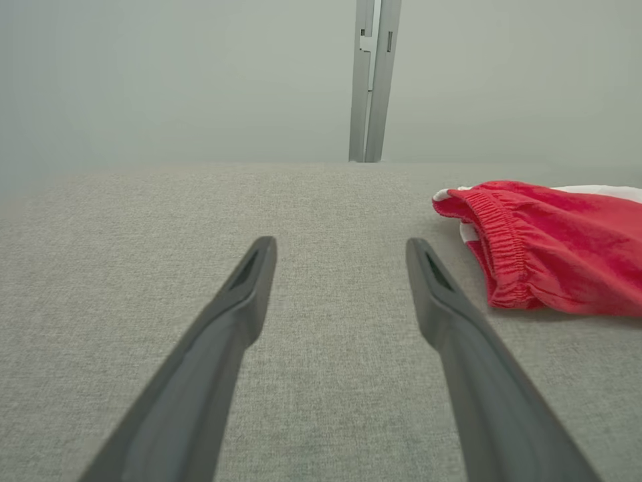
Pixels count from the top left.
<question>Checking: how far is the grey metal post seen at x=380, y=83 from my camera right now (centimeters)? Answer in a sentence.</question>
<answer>In this image, the depth of the grey metal post seen at x=380, y=83 is roughly 65.2 cm.</answer>
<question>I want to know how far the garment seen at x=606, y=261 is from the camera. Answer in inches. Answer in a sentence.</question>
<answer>From the lens, the garment seen at x=606, y=261 is about 8.2 in away.</answer>
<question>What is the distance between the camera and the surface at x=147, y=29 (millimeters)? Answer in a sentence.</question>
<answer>In this image, the depth of the surface at x=147, y=29 is roughly 575 mm.</answer>
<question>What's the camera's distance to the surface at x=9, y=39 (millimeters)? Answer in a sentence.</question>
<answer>The surface at x=9, y=39 appears at a camera distance of 567 mm.</answer>
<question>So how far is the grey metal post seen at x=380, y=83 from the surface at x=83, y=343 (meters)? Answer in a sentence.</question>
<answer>As the crow flies, the grey metal post seen at x=380, y=83 to the surface at x=83, y=343 is 0.651 m.</answer>
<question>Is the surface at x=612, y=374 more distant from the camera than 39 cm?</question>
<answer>No.</answer>
